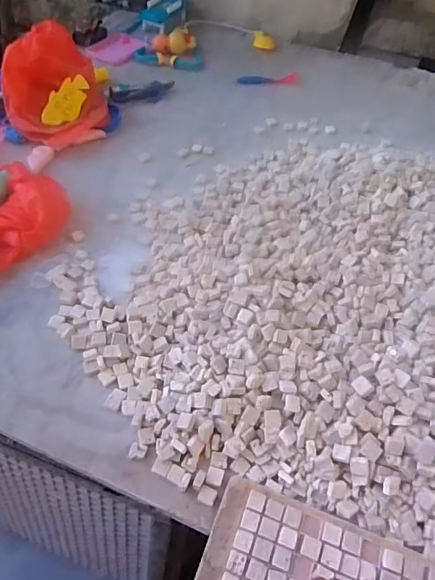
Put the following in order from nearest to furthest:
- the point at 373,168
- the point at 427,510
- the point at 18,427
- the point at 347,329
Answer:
the point at 427,510 → the point at 18,427 → the point at 347,329 → the point at 373,168

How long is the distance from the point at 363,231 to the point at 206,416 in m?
0.333

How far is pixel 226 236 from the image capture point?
0.655m

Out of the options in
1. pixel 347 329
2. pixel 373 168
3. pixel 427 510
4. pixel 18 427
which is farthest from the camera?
pixel 373 168

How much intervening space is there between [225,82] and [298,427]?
2.345 ft

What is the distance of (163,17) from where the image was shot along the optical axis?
3.337ft

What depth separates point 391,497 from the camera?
45.4 centimetres

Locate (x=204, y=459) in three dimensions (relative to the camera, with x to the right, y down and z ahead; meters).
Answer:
(-0.013, 0.167, 0.481)

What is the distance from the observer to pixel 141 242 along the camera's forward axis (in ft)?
2.162

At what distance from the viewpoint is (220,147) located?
0.810 meters

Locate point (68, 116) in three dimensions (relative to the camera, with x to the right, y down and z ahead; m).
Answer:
(-0.252, -0.293, 0.789)

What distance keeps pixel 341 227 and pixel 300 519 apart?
37.7cm

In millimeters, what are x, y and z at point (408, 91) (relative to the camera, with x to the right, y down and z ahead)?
(380, -395, 965)

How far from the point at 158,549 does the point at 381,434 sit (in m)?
0.367

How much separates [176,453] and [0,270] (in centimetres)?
32.6

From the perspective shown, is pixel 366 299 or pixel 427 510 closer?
pixel 427 510

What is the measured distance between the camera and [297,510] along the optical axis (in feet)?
1.474

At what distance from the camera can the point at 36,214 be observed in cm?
62.6

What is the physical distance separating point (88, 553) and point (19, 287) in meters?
0.475

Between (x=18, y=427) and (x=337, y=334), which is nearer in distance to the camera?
(x=18, y=427)

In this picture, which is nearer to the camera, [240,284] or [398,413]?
[398,413]

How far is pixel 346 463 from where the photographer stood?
45.9 centimetres

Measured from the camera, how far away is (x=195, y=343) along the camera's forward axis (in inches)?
21.38
